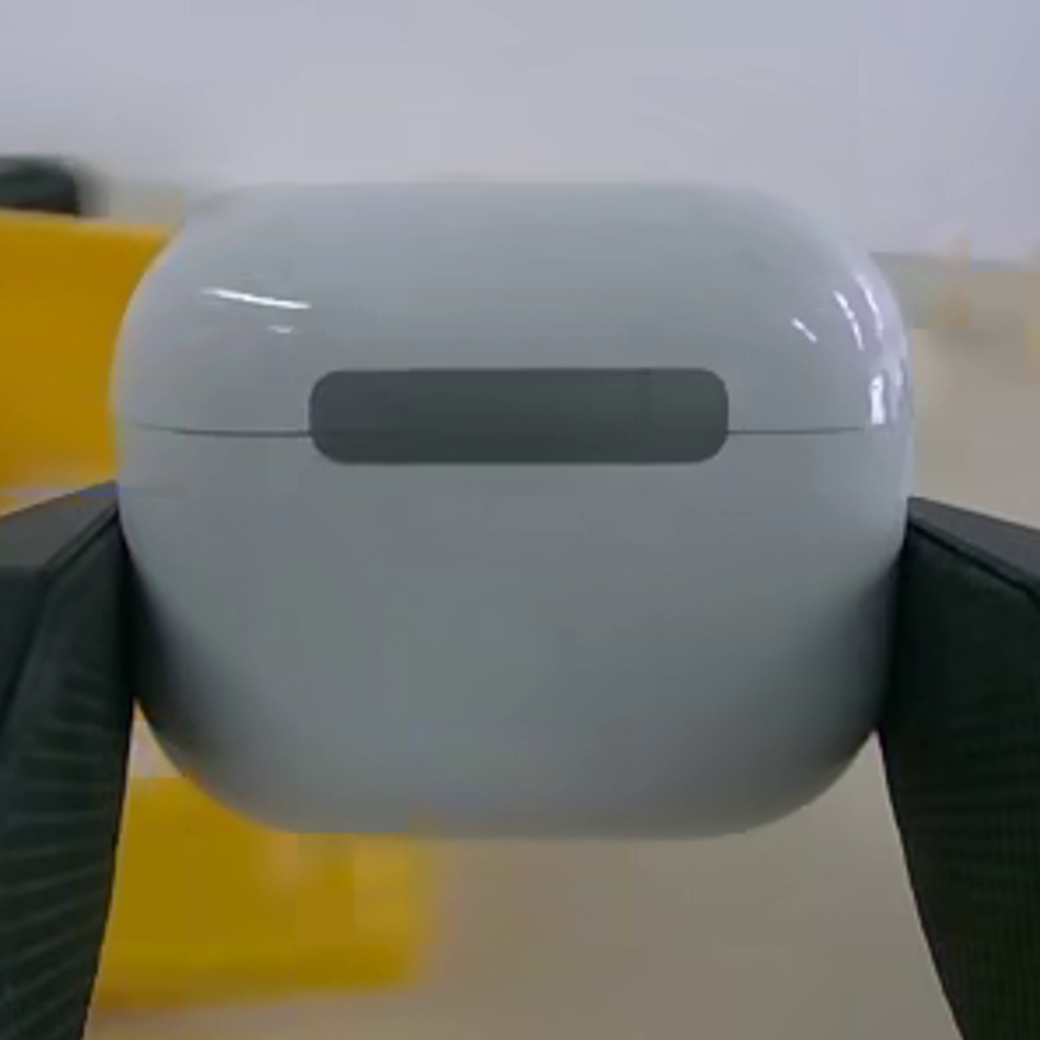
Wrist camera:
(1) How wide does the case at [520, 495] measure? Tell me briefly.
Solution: Side to side, the width of the case at [520, 495] is about 50 mm.
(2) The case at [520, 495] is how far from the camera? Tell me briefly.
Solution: The case at [520, 495] lies at roughly 86 mm from the camera.
